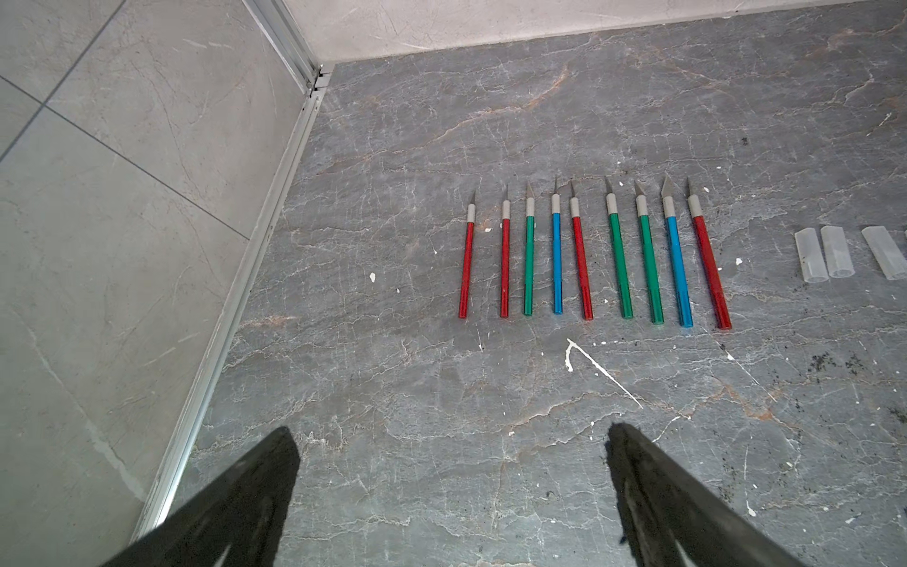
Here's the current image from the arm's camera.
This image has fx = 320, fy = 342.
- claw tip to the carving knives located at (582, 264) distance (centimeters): 23.2
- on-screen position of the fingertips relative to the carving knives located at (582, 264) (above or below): below
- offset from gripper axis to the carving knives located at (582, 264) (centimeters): 11.7 right, then 3.7 down
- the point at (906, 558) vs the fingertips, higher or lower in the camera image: lower
